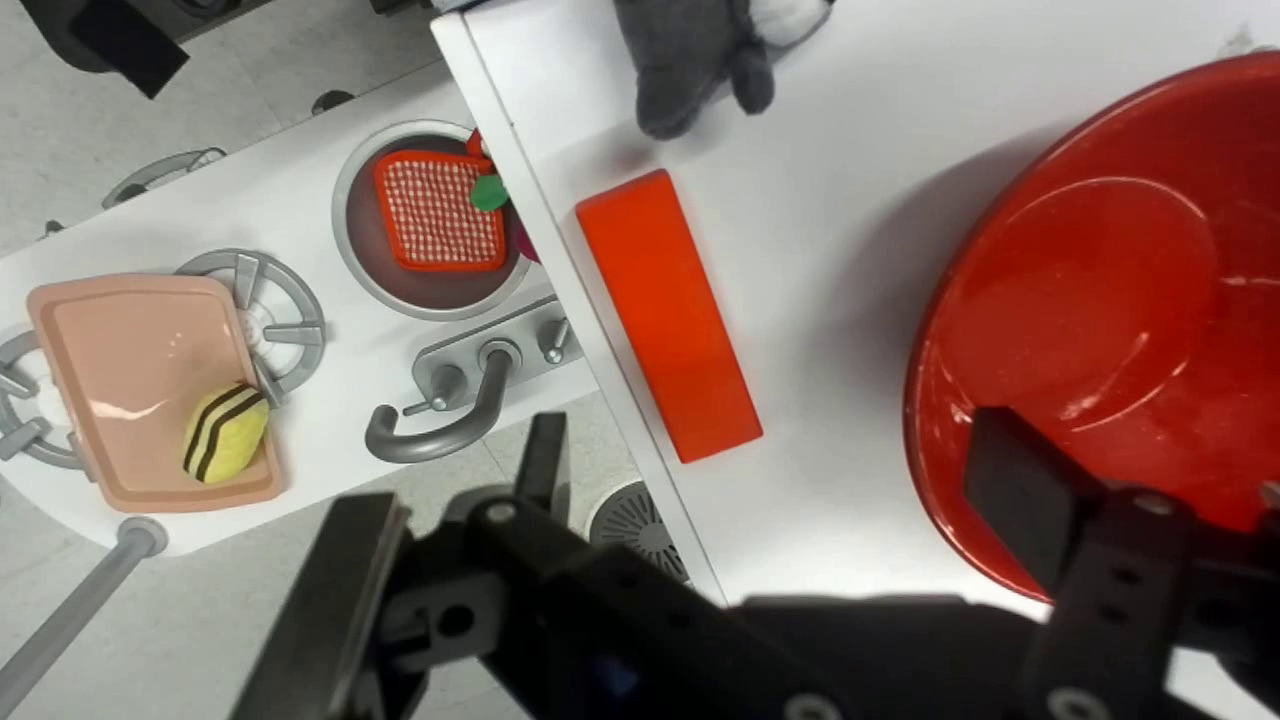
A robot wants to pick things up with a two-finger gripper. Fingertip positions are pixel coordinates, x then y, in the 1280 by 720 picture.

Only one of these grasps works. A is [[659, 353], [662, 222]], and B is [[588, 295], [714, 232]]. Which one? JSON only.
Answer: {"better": "B", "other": "too_narrow"}

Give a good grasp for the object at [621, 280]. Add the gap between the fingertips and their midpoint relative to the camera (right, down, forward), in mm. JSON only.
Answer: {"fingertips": [[598, 350], [750, 294]], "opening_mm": 52, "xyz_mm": [11, -12, 236]}

